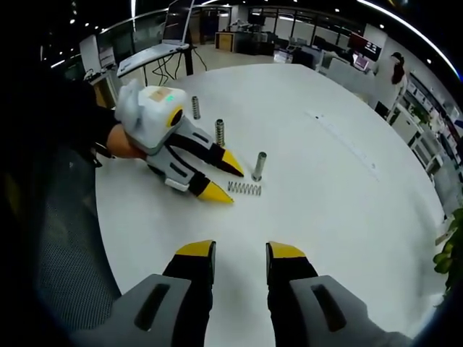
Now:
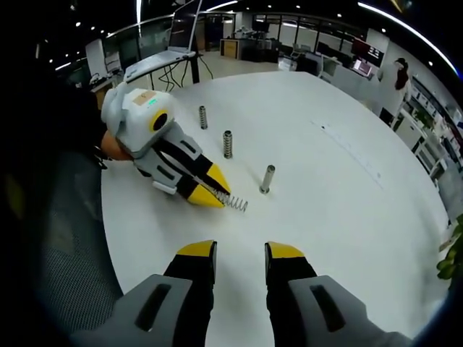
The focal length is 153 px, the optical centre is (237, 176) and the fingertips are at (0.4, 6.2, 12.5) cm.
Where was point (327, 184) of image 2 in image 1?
[321, 173]
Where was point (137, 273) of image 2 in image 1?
[134, 269]
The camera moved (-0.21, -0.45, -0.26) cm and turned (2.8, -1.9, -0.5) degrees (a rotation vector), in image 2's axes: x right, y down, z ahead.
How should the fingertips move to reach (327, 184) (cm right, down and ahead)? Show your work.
In image 1: (321, 173)
Lens distortion: too large to triangulate
Depth ≈ 26.6 cm
Right of the camera ≈ 17.7 cm
Down from the camera ≈ 1.6 cm
From the fingertips = (right, down, depth) - fingertips = (17.7, 1.6, 26.6) - (0.4, 6.2, 12.5) = (17.3, -4.6, 14.1) cm
Would closing now pinch that exact spot? no
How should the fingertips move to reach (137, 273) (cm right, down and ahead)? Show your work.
In image 1: (134, 269)
Lens distortion: too large to triangulate
Depth ≈ 15.9 cm
Right of the camera ≈ -15.0 cm
Down from the camera ≈ 14.6 cm
From the fingertips = (right, down, depth) - fingertips = (-15.0, 14.6, 15.9) - (0.4, 6.2, 12.5) = (-15.4, 8.4, 3.4) cm
Would closing now pinch that exact spot? no
